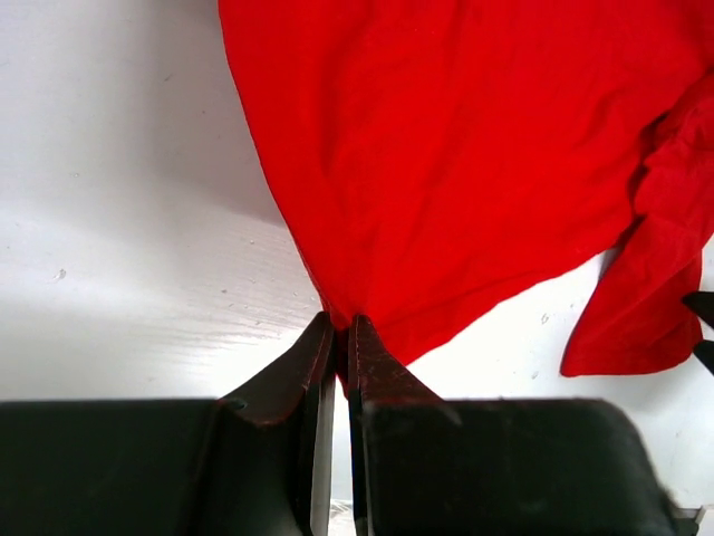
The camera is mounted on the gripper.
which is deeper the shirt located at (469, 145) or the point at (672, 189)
It would be the point at (672, 189).

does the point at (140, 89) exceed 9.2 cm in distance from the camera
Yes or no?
Yes.

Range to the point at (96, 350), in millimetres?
I'd say 208 mm.

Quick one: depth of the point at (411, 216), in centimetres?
The depth is 24.8 cm.

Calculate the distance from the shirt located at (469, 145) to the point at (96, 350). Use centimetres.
Roughly 22.4 cm.

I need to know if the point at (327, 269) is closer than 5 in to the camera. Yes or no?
No.

